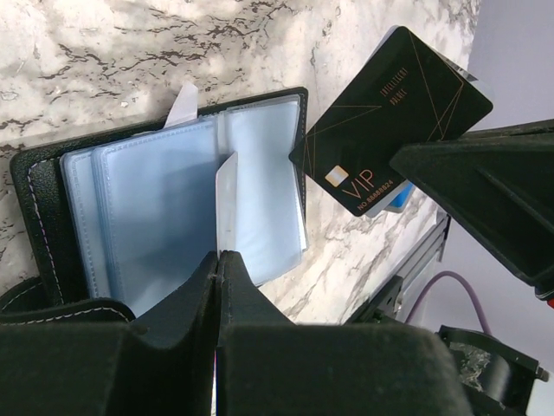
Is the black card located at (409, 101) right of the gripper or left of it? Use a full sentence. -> With the gripper as reference, the black card located at (409, 101) sits to the right.
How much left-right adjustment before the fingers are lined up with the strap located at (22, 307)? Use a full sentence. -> The lateral move that lines the hand up with the strap located at (22, 307) is 2.4 inches to the left.
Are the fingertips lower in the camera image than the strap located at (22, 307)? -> No.
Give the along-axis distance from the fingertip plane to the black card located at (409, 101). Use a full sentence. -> The approach depth from the fingertips to the black card located at (409, 101) is about 2.6 inches.
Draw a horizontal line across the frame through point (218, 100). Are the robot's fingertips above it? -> No.
